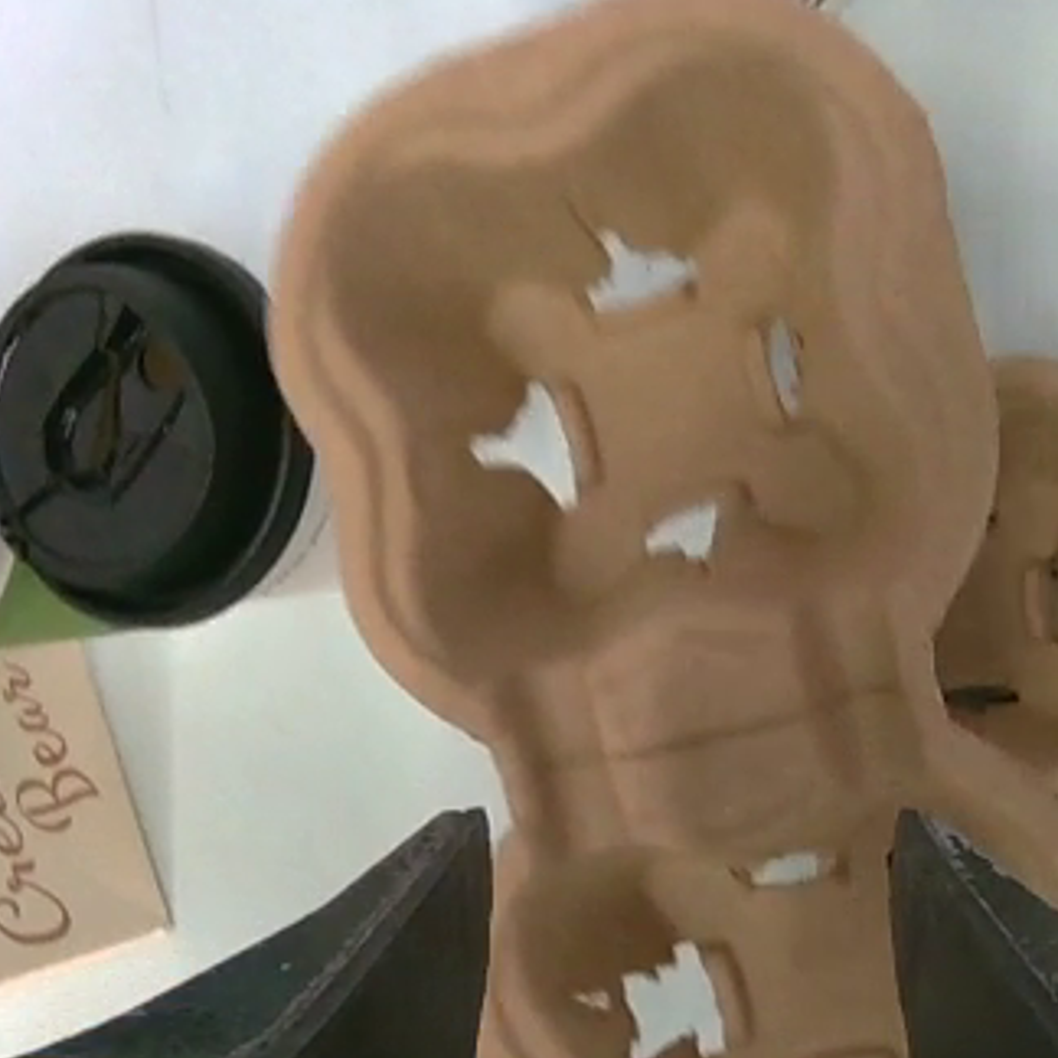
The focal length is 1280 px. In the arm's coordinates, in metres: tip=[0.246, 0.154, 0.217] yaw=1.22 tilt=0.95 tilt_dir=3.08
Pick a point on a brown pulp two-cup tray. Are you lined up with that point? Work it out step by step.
Brown pulp two-cup tray: pixel (710, 720)
Where the gripper would land if lowered vertically: (791, 791)
Error right in the image ≈ -0.011 m
Error up in the image ≈ 0.010 m
Image right, in the arm's axes = (cos(yaw), sin(yaw)) = (cos(1.22), sin(1.22)) = (0.344, 0.939)
Image up, in the arm's axes = (-sin(yaw), cos(yaw)) = (-0.939, 0.344)
Move = error right · image right + error up · image up = -0.011 · (0.344, 0.939) + 0.010 · (-0.939, 0.344) = (-0.013, -0.007) m
Goal = tip + move = (0.246, 0.154) + (-0.013, -0.007) = (0.233, 0.147) m
Distance to move = √((-0.013)² + (-0.007)²) = 0.015 m
Lined up (within 0.02 m)? 0.015 < 0.02, so yes
